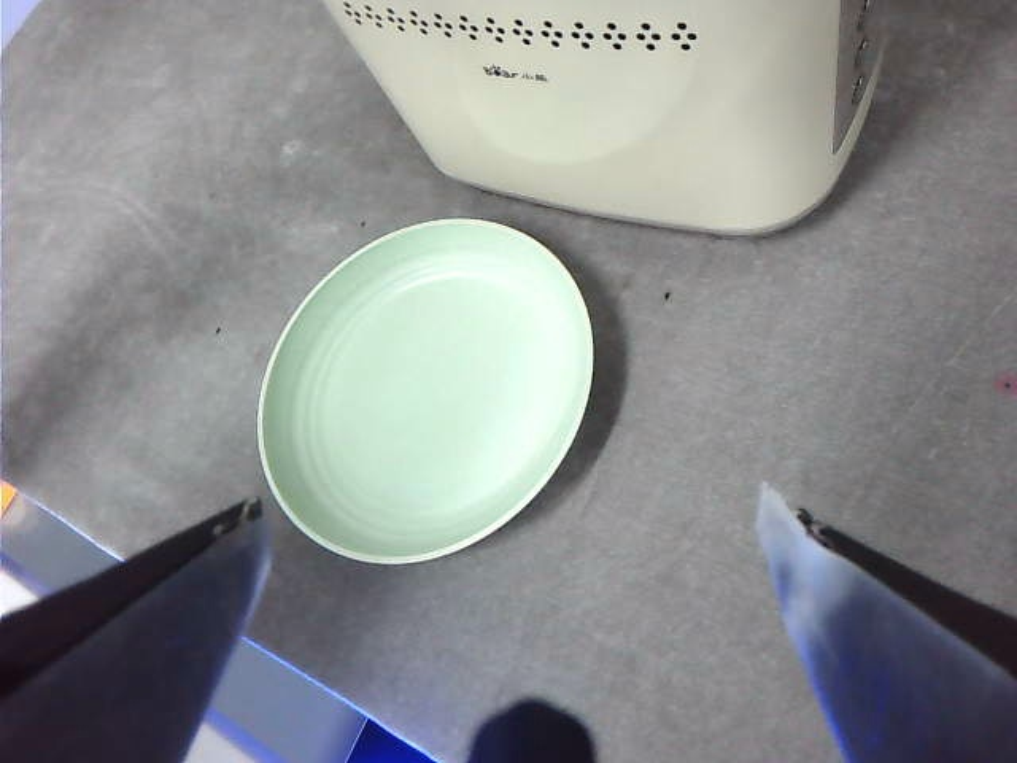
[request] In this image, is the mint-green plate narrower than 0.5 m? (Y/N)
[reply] Y
